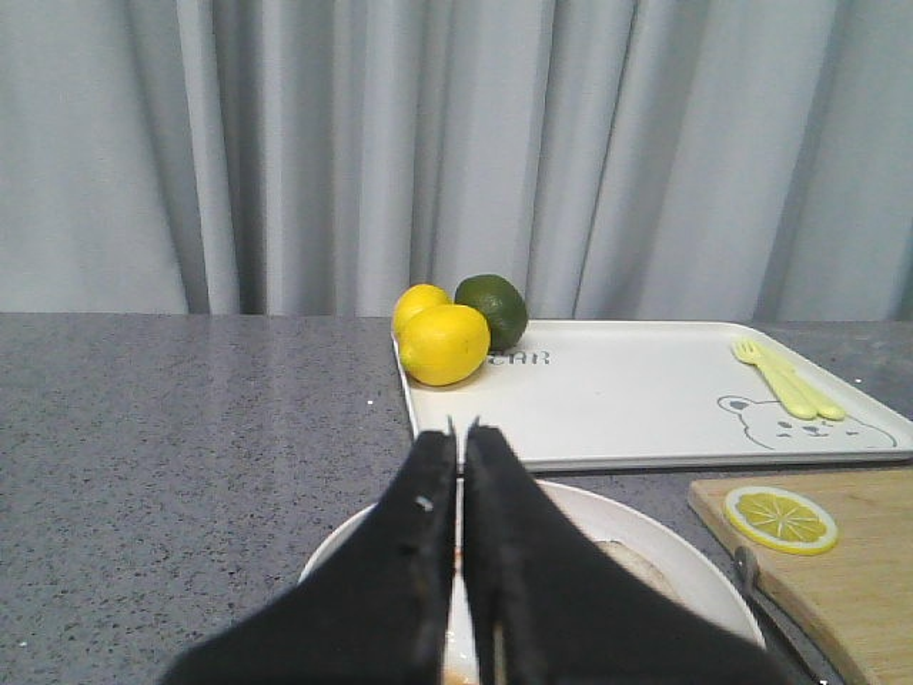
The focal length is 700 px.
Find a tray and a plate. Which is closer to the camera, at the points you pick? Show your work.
Tray: at (591, 396), depth ~ 57.9 cm
Plate: at (705, 591), depth ~ 32.9 cm
Comparison: 32.9 < 57.9
Closer: plate
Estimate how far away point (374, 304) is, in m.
0.75
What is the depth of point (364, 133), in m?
0.70
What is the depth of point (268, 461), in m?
0.46
